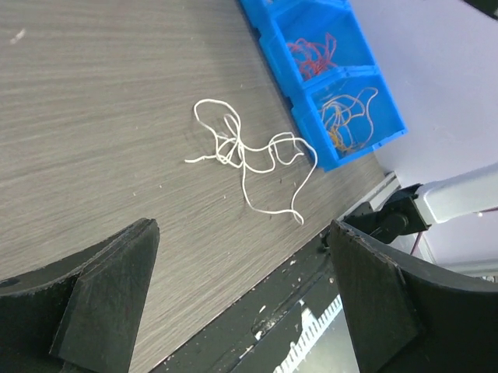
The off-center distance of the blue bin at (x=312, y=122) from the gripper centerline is 12.0 centimetres to the right.
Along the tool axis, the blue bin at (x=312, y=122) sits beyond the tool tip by 36.3 centimetres.
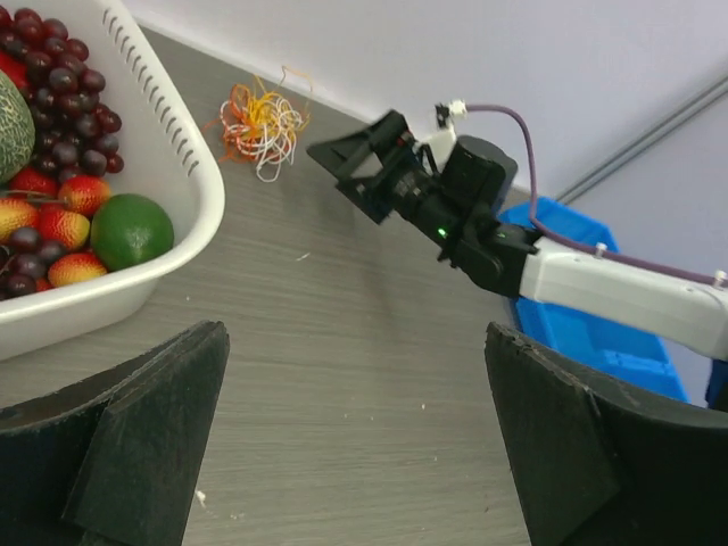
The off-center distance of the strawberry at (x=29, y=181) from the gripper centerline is 28.9 centimetres to the left.
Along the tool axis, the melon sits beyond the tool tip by 23.8 centimetres.
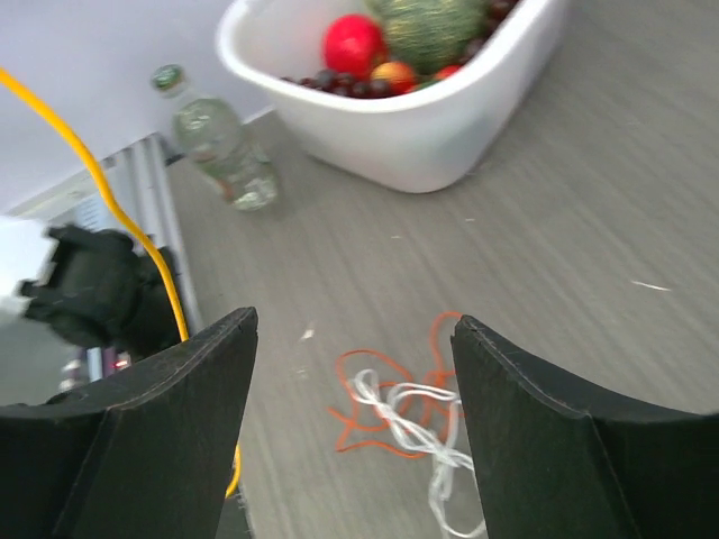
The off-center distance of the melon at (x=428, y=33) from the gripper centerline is 6.8 centimetres to the right.
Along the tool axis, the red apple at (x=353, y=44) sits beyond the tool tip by 41.9 centimetres.
